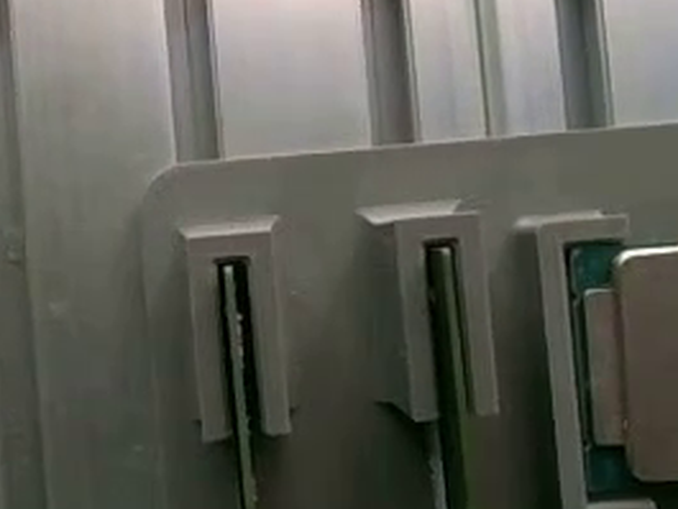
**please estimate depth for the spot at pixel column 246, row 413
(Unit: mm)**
176

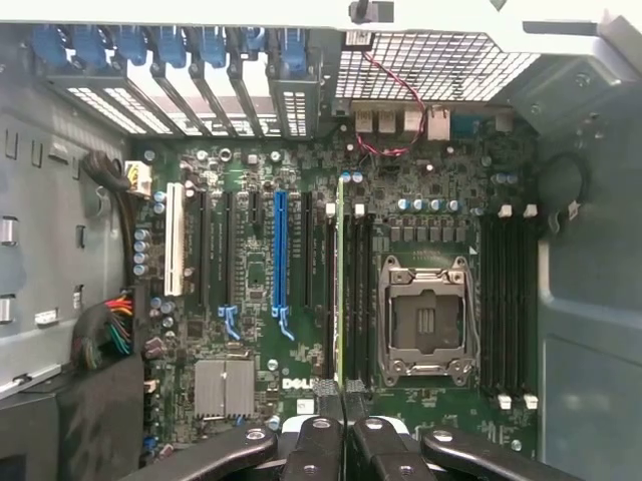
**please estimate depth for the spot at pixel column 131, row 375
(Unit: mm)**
269

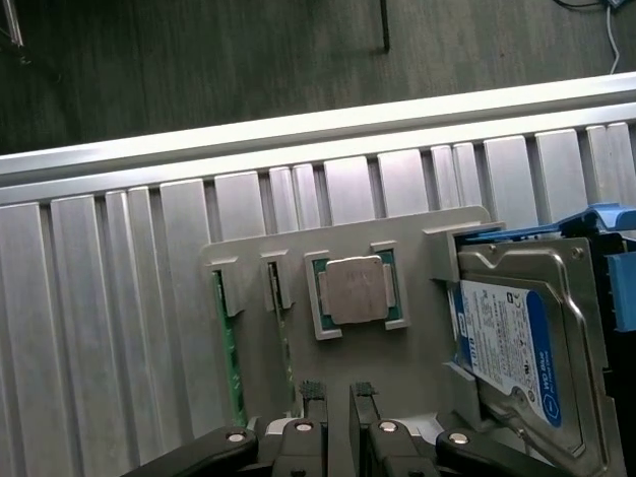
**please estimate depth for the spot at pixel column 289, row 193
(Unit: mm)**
291

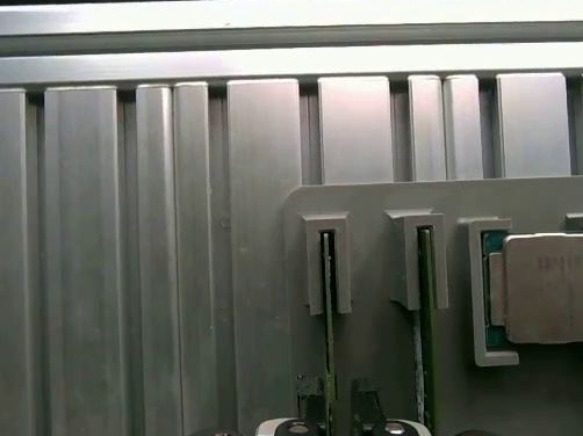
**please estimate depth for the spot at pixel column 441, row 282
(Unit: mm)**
165

